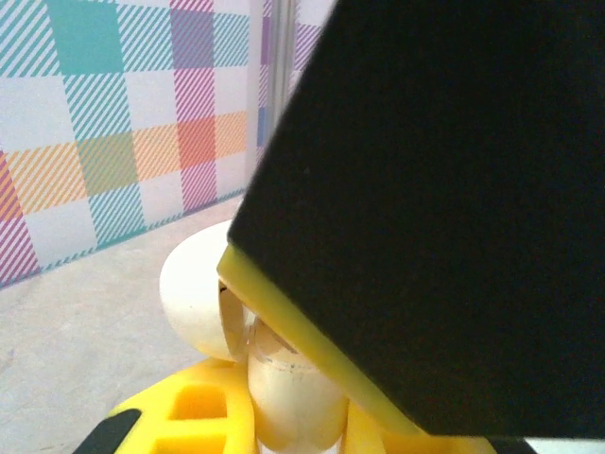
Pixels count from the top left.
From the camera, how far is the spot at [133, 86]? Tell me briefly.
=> Approximately 56.6 cm.
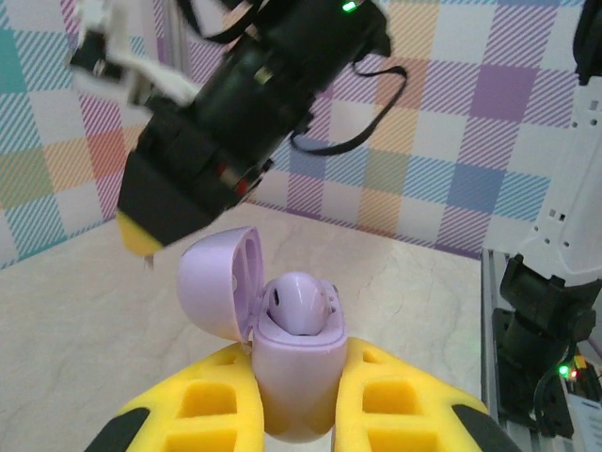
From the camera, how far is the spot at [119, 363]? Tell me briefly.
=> Approximately 43.0 cm.
